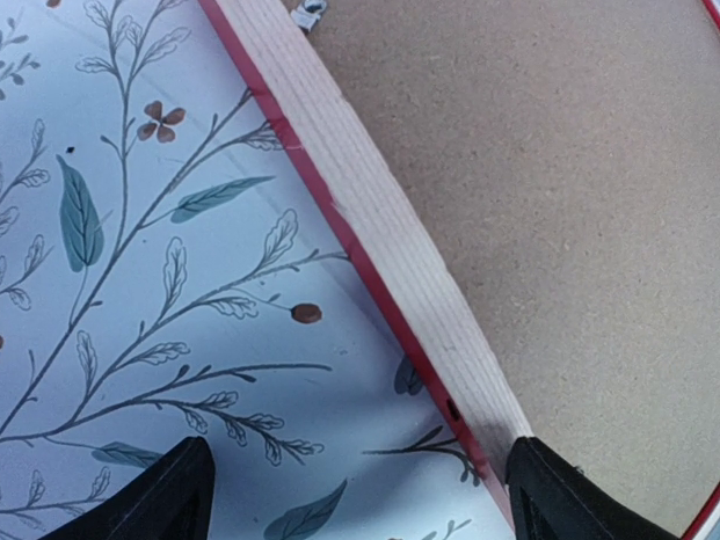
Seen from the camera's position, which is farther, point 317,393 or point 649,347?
point 649,347

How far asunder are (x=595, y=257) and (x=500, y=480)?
80mm

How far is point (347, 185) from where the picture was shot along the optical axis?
0.295 feet

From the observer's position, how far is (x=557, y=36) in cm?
12.1

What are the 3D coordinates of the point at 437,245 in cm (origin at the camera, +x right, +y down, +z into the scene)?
(2.1, -0.7, 10.7)

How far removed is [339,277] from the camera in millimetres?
107

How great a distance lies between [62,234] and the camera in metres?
0.090

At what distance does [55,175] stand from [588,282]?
0.172m

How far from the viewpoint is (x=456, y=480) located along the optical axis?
0.370 ft

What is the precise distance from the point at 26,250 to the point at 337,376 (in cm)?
9.9

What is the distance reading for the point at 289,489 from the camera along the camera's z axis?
10.1 cm

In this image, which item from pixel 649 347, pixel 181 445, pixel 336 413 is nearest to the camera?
pixel 181 445

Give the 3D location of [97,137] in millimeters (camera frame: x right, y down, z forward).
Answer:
(-76, -38, 93)

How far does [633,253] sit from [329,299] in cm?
11.4

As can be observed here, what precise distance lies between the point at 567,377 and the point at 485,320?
0.040 m

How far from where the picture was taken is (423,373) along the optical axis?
0.105 metres

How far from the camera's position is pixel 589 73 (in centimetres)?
12.4

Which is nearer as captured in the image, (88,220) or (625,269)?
(88,220)

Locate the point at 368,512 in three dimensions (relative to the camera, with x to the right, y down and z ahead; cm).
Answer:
(0.3, 7.5, 10.6)

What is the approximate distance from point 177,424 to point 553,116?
0.152 metres

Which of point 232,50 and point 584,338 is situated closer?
point 232,50

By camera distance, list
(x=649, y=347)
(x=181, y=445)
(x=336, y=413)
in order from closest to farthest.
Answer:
(x=181, y=445)
(x=336, y=413)
(x=649, y=347)

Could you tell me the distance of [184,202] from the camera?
0.323 feet
